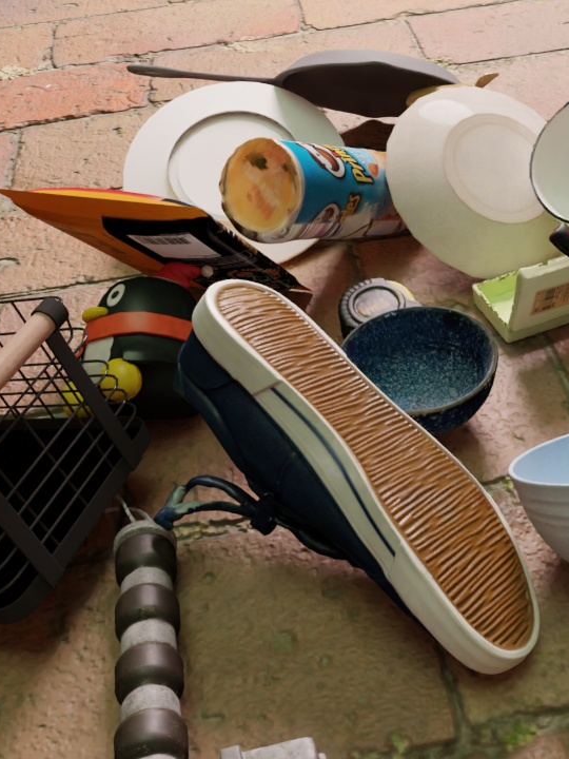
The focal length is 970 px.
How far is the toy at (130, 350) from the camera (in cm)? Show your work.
Edges: (171, 263), (171, 419)
True size ≈ 11.5 cm
Apparent size = 419 − 263 = 156 px
Depth = focal length × true size / apparent size = 970 × 11.5 / 156 = 71.5 cm
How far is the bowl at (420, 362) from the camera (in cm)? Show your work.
Edges: (367, 320), (470, 419)
True size ≈ 10.3 cm
Apparent size = √((470 − 367)² + (419 − 320)²) = 143 px
Depth = focal length × true size / apparent size = 970 × 10.3 / 143 = 69.9 cm
